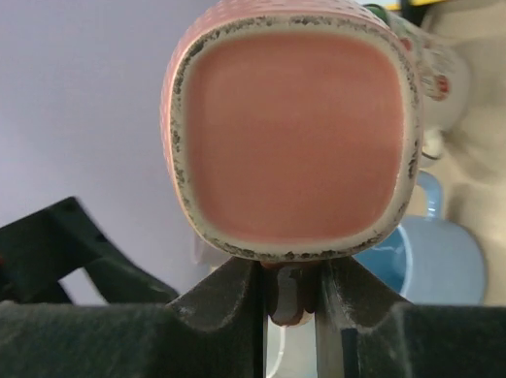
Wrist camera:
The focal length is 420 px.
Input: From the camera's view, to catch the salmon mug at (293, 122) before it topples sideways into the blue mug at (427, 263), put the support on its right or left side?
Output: right
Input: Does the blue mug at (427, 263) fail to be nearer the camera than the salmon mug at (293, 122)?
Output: yes
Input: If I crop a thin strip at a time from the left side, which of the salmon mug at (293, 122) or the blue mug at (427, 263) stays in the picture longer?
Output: the blue mug
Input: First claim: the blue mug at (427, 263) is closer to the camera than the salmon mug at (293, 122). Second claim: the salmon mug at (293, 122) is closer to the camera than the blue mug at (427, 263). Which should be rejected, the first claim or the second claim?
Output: the first claim
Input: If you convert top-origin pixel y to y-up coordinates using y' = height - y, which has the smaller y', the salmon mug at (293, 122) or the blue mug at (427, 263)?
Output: the blue mug
